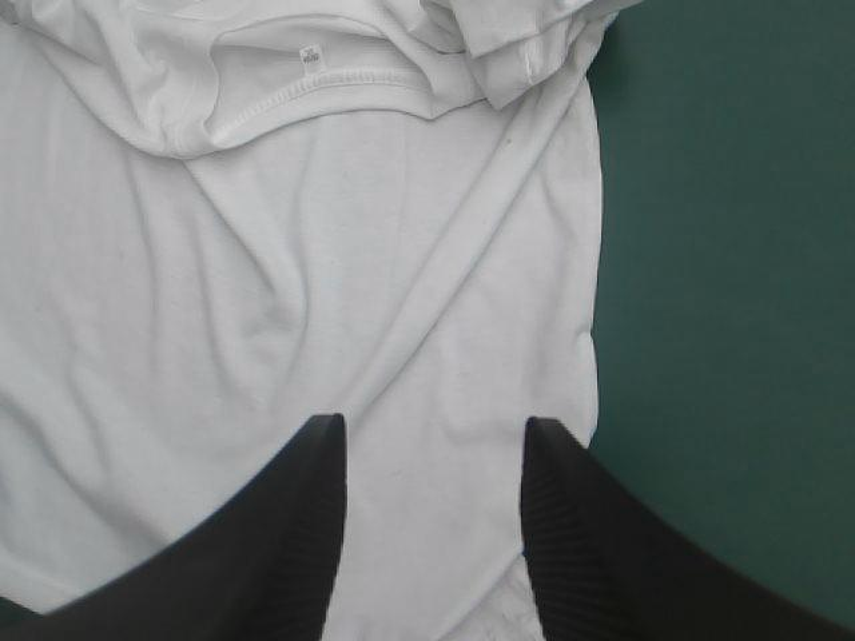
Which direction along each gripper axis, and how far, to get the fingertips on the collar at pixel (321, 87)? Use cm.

6.8cm to the left / 4.5cm up / 32.9cm forward.

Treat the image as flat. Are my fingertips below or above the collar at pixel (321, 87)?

Below.

